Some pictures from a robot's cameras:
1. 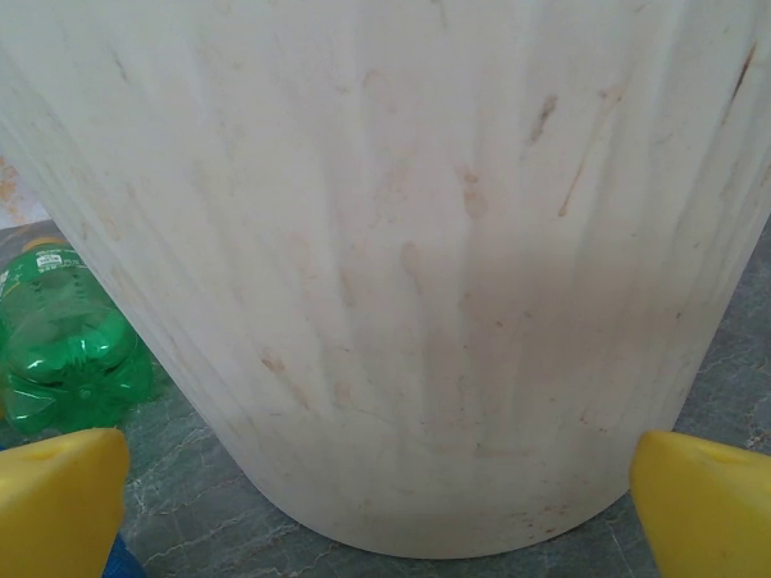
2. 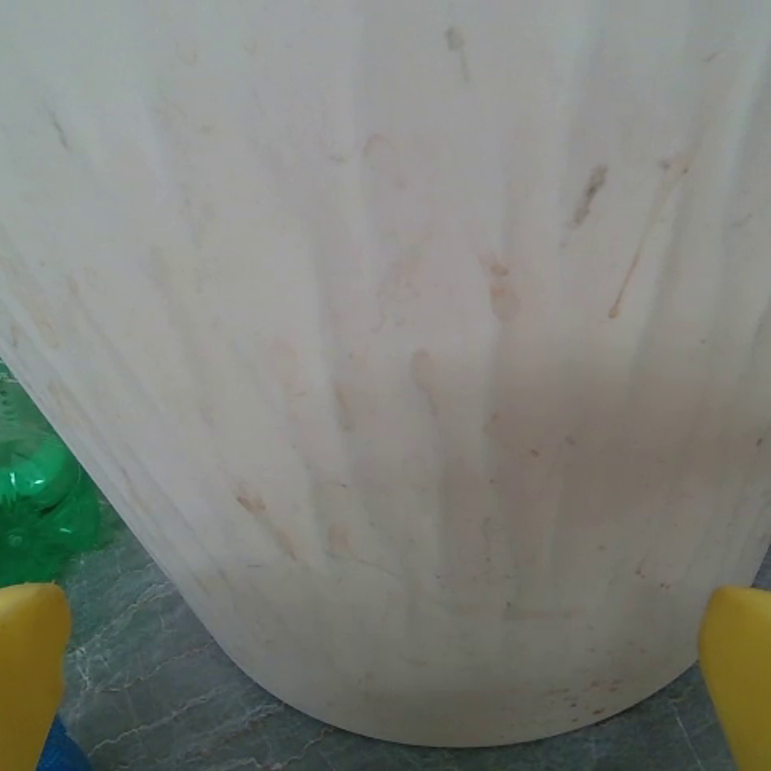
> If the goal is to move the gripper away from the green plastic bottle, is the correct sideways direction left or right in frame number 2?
Right.
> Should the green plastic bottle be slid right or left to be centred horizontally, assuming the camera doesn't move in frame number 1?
Right.
